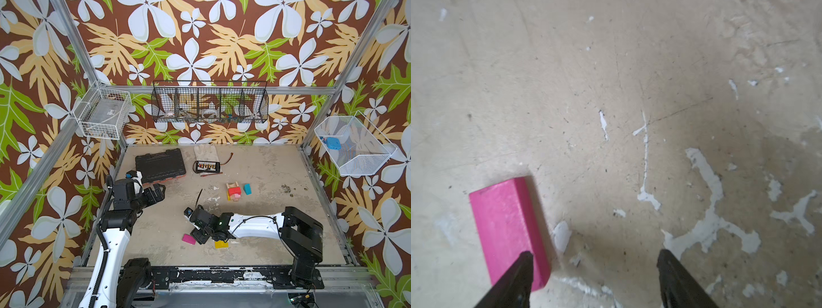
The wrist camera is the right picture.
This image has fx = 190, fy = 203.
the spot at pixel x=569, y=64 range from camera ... 126 mm
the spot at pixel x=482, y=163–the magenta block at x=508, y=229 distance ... 46 mm
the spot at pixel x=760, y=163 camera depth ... 134 mm
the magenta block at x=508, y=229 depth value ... 102 mm
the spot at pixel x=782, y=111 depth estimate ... 138 mm
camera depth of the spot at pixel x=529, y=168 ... 119 mm
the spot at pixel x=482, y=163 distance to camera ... 116 mm
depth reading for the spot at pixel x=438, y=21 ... 119 mm
